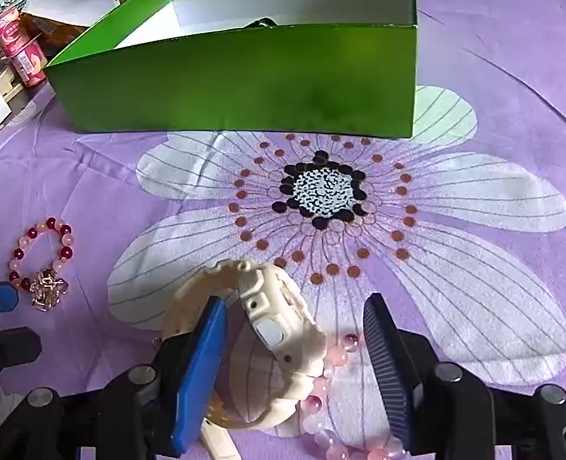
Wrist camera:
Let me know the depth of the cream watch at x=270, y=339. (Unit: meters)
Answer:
0.114 meters
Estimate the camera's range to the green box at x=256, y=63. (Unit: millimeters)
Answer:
188 millimeters
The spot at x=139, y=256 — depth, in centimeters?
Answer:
19.1 centimeters
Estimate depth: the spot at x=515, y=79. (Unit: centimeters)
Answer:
22.8 centimeters
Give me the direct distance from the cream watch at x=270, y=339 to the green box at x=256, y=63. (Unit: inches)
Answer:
5.8 inches
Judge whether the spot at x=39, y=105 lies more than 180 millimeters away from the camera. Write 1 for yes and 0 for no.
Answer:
1
